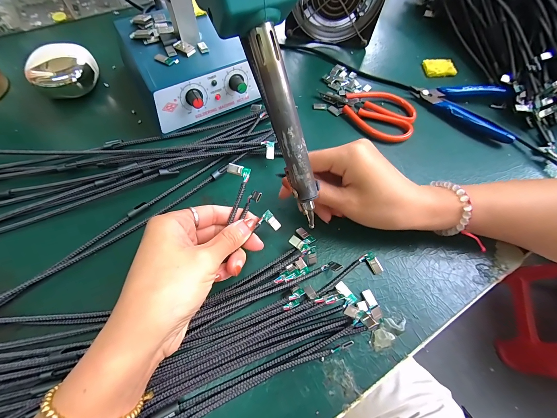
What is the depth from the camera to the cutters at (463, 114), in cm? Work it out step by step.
Opposite edges: (419, 96), (510, 92)
True size across the view ≈ 10.9 cm
Size in pixels = √((510 − 419)² + (96 − 92)²) = 91 px
Focal length ≈ 250 px
Depth = focal length × true size ÷ size in pixels = 250 × 10.9 ÷ 91 = 29.9 cm
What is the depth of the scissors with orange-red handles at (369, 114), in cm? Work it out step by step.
Opposite edges: (319, 93), (416, 117)
True size across the view ≈ 11.9 cm
Size in pixels = √((416 − 319)² + (117 − 93)²) = 100 px
Depth = focal length × true size ÷ size in pixels = 250 × 11.9 ÷ 100 = 29.8 cm
